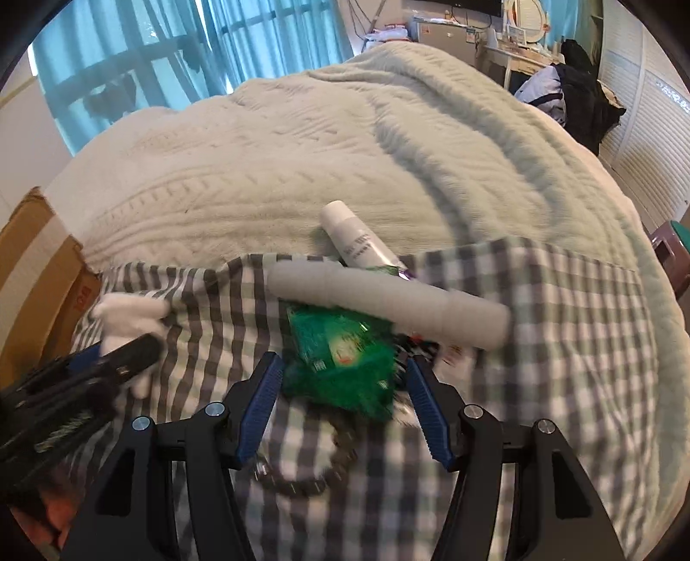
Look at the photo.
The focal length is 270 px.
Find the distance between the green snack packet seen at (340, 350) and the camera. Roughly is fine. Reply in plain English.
I'd estimate 5 in.
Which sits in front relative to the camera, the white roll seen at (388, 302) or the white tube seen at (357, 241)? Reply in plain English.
The white roll is in front.
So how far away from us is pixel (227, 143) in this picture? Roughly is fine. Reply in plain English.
It's about 12 in away.
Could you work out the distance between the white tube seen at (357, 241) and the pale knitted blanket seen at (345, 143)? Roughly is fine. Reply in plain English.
Best guess: 6 in.
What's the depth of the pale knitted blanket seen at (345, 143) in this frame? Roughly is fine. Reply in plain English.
It's 9 in away.
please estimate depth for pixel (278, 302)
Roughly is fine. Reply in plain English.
6 in, roughly.
